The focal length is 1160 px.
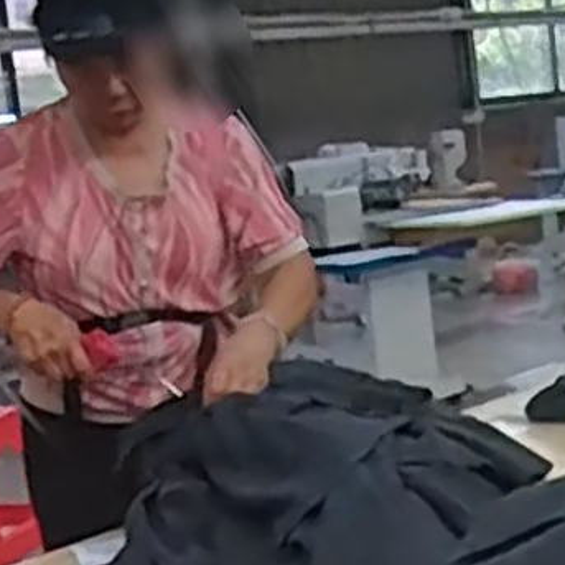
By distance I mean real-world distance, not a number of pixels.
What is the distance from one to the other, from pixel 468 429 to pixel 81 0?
675mm

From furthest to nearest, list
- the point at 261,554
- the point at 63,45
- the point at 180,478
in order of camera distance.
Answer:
the point at 63,45 > the point at 180,478 > the point at 261,554

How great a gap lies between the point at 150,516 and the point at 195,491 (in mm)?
53

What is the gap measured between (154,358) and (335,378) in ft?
0.985

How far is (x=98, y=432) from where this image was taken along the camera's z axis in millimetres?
1602

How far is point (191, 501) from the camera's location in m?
1.214

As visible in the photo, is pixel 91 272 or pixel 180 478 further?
pixel 91 272

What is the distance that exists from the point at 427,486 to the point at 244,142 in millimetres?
661

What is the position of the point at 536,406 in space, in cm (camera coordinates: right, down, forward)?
(38.7, 18.8, 175.5)

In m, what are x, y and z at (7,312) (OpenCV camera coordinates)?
(-0.350, 0.038, 1.496)

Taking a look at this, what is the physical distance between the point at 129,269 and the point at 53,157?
18.1 centimetres

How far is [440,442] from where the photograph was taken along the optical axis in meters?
1.296

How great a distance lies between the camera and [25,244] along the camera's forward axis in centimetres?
156.2

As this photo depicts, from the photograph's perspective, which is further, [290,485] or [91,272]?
[91,272]

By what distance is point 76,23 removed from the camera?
4.523ft

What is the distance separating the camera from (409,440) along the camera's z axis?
4.173ft

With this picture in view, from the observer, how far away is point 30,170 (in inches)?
60.10

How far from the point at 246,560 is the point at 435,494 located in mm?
209

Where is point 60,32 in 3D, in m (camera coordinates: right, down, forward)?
(-0.262, -0.295, 1.375)

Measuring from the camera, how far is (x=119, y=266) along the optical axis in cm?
158.5

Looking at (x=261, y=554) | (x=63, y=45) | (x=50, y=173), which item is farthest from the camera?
(x=50, y=173)

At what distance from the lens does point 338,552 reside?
1044 millimetres

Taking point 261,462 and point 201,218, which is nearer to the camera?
point 261,462
